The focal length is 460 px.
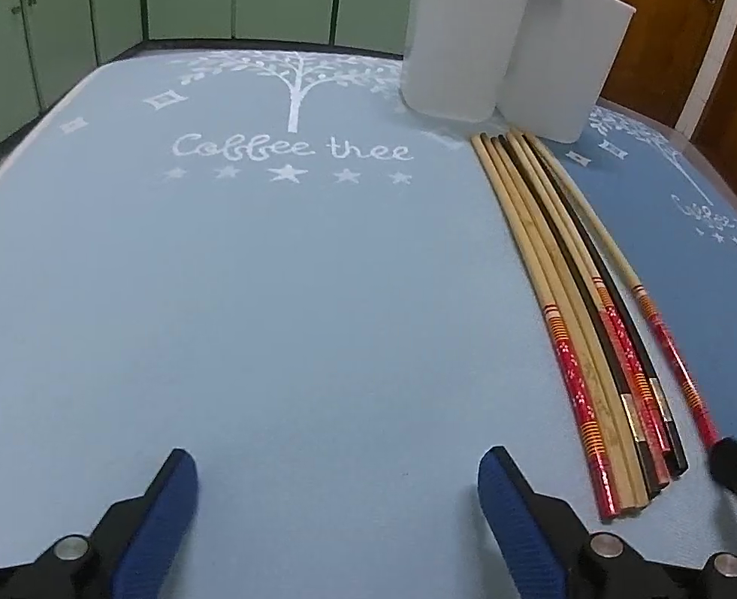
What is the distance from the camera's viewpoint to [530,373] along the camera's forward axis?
0.517 feet

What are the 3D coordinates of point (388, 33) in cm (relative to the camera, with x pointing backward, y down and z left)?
(-180.7, -118.5, -10.4)

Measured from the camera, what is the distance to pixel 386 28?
1.795 meters

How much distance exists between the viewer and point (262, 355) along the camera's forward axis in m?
0.146

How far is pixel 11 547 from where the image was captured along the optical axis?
0.085 meters

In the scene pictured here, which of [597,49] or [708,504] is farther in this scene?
[597,49]

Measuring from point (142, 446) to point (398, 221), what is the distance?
142 mm

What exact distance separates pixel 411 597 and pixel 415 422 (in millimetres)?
54

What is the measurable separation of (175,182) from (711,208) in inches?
15.69

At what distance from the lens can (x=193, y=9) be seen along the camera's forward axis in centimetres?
173.7

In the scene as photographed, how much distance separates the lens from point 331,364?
147 mm

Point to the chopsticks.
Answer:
[591,294]

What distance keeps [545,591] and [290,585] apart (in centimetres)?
6.3

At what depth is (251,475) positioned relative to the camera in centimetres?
11.7

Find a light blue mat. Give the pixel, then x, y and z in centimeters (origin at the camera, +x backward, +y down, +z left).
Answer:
(203, 301), at (-15.7, 0.0, 5.9)

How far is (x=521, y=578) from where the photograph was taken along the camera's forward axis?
0.082 metres

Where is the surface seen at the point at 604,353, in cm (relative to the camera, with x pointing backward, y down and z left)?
(-16.6, 2.0, -9.4)

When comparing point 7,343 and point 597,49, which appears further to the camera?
point 597,49
